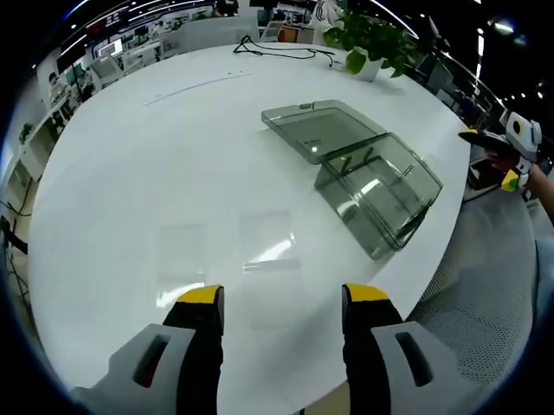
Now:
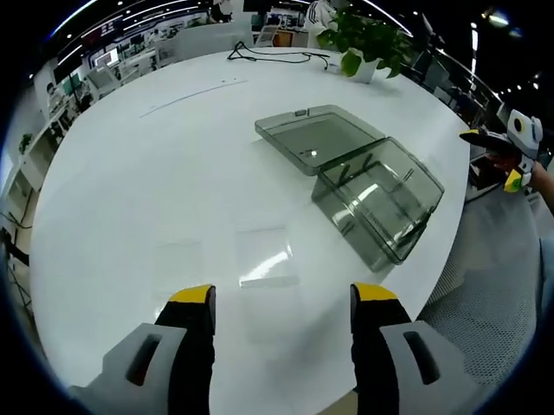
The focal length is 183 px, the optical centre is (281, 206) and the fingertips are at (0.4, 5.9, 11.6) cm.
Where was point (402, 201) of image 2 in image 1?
[402, 195]
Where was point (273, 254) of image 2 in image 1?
[276, 240]
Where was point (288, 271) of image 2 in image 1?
[290, 256]
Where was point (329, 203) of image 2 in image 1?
[332, 192]
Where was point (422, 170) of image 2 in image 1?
[422, 166]
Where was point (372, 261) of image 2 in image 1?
[372, 249]
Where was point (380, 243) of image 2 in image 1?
[381, 231]
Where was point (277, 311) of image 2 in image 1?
[278, 295]
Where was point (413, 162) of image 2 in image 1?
[413, 158]
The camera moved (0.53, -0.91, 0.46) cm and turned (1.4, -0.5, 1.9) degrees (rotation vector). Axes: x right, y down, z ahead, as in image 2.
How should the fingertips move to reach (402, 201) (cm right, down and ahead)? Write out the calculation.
Same point in image 1: (402, 195)
Lens distortion: too large to triangulate
Estimated depth ≈ 21.4 cm
Right of the camera ≈ 16.9 cm
Down from the camera ≈ -0.6 cm
From the fingertips = (right, down, depth) − fingertips = (16.9, -0.6, 21.4) − (0.4, 5.9, 11.6) = (16.5, -6.5, 9.8) cm
Would closing now pinch that exact spot? no
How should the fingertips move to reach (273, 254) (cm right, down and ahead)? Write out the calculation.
Same point in image 1: (276, 240)
Lens distortion: too large to triangulate
Estimated depth ≈ 16.5 cm
Right of the camera ≈ -0.8 cm
Down from the camera ≈ 4.5 cm
From the fingertips = (right, down, depth) − fingertips = (-0.8, 4.5, 16.5) − (0.4, 5.9, 11.6) = (-1.2, -1.4, 4.9) cm
Would closing now pinch that exact spot? no
